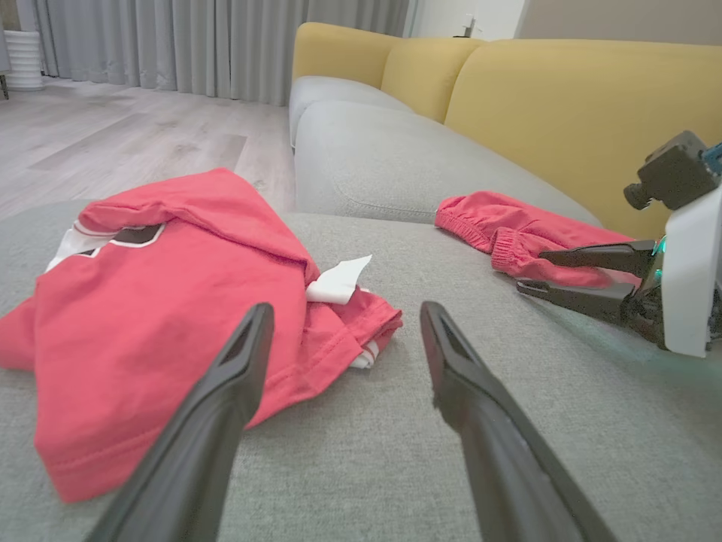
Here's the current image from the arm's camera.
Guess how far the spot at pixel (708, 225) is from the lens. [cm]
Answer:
19.0 centimetres
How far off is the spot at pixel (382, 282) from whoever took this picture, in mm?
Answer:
292 millimetres
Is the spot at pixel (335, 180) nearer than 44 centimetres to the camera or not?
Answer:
No
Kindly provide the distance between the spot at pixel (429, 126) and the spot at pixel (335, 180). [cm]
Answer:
66.8 centimetres
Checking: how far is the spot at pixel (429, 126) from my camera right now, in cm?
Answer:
120.7 centimetres
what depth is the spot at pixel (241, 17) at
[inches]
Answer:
117.9 inches
